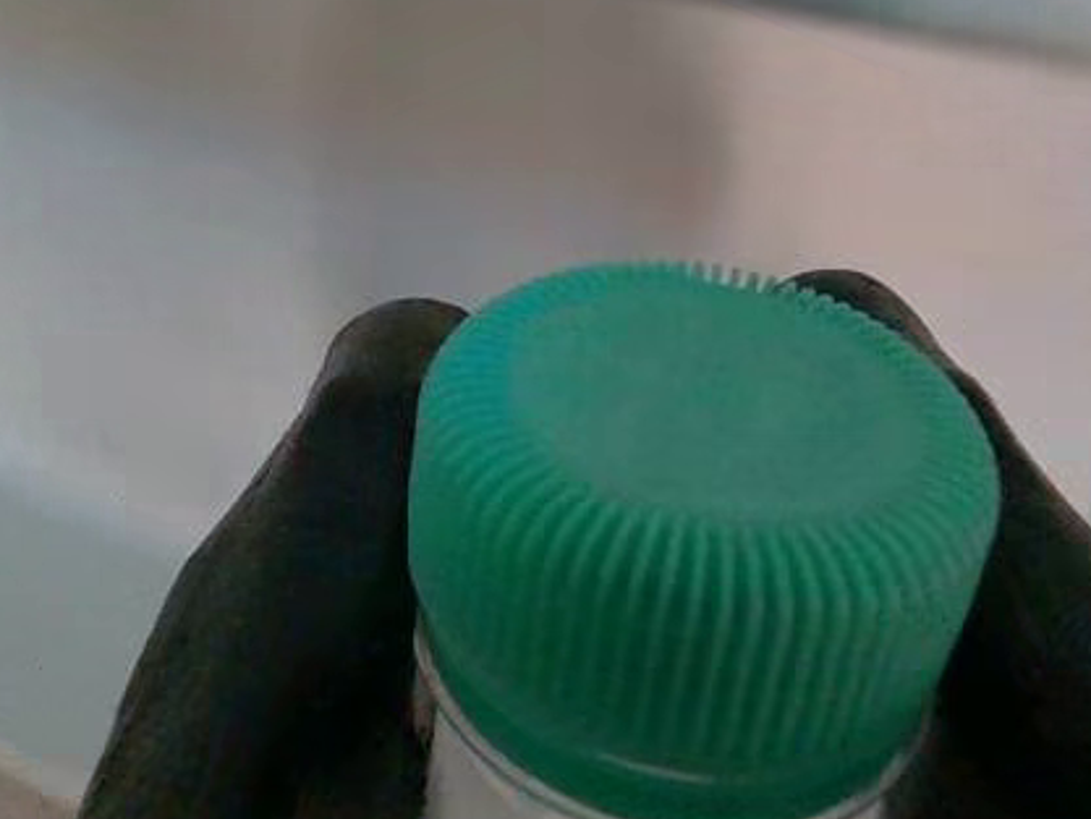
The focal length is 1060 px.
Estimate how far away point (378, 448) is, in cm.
6.6
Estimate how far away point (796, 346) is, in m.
0.069
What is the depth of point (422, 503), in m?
0.062
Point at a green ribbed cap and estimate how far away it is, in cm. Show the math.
Position in the image: (705, 501)
Opposite edges: (414, 461), (956, 630)
Size in pixels = sqrt((956 - 414)**2 + (630 - 461)**2) = 568 px
Real size ~ 3.2 cm
Depth = focal length * real size / size in pixels = 1060 * 3.2 / 568 = 6.0 cm
